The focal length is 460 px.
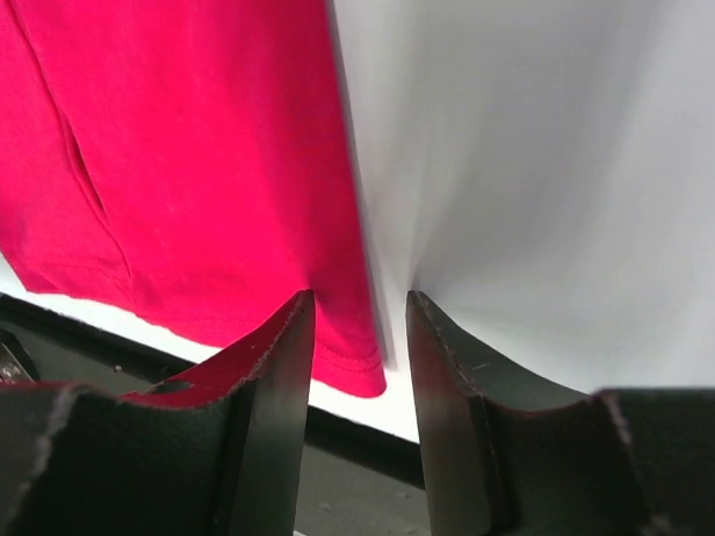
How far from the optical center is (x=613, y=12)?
10.2 cm

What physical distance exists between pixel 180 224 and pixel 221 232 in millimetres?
21

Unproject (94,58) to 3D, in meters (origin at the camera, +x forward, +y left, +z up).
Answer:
(0.155, 0.094, 0.075)

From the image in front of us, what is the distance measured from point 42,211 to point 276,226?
14.8 cm

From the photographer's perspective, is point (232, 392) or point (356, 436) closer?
point (232, 392)

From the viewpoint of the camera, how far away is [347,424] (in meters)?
0.23

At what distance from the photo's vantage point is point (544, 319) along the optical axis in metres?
0.15

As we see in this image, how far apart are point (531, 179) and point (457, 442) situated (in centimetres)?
8.3

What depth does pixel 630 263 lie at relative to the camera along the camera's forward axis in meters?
0.13

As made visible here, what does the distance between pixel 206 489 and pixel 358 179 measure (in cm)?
11.2

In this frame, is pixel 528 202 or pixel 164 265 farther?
pixel 164 265

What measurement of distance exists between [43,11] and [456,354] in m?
0.18

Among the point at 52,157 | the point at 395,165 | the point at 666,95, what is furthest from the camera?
the point at 52,157

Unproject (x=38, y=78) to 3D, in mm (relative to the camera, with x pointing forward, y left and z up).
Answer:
(177, 130, 78)

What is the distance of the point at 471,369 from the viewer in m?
0.09

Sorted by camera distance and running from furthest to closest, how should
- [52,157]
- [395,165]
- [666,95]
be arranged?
[52,157]
[395,165]
[666,95]

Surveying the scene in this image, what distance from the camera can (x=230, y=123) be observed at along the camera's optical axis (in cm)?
14.7

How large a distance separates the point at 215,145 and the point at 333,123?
46 millimetres

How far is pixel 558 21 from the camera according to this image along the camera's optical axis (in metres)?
0.11

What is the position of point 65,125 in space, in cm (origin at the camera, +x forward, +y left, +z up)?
(18.7, 12.6, 6.1)

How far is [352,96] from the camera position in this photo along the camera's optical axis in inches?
5.42

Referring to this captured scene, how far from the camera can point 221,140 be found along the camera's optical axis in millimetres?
154

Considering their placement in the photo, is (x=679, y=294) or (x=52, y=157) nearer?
(x=679, y=294)
